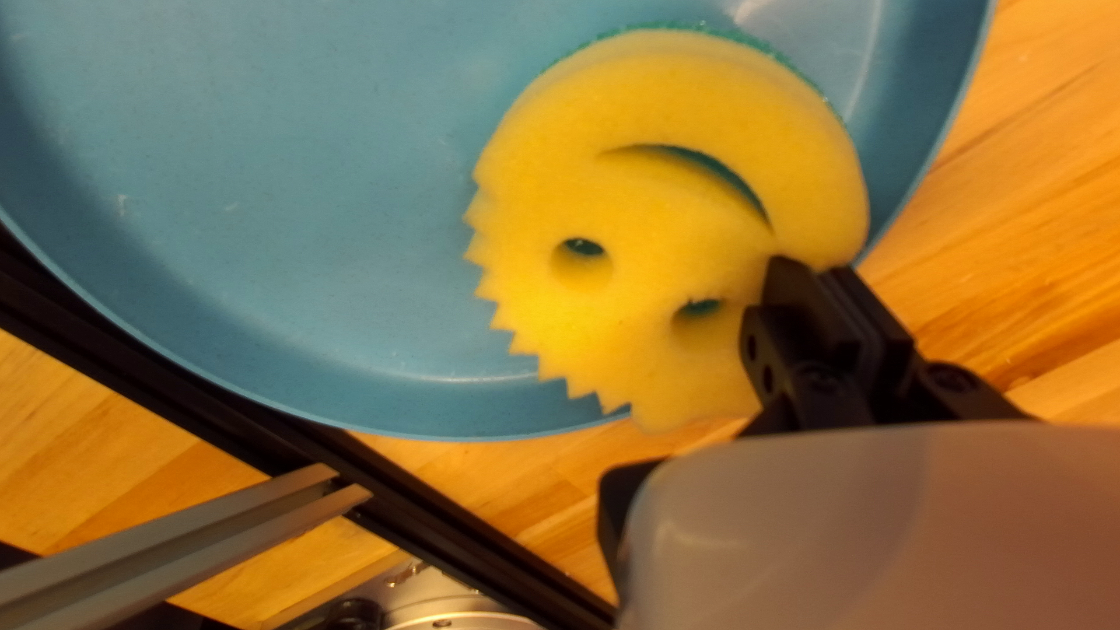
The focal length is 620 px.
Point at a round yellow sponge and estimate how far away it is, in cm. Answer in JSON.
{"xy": [653, 223], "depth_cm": 14.6}
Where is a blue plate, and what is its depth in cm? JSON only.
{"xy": [292, 234], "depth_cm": 18.7}
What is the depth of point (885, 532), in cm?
6.6
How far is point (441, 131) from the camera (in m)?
0.173
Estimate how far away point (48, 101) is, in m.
0.155
